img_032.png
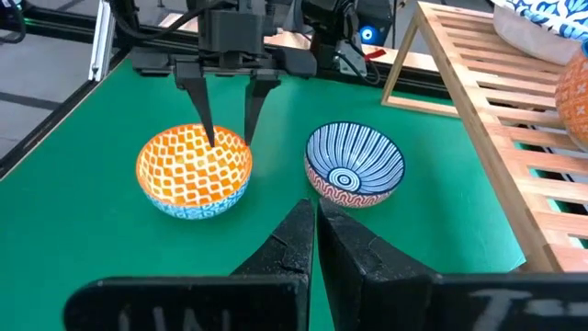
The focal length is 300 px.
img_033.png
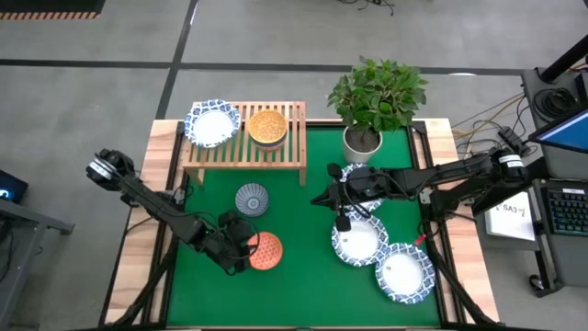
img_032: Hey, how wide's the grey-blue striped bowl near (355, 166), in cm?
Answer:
about 11.9 centimetres
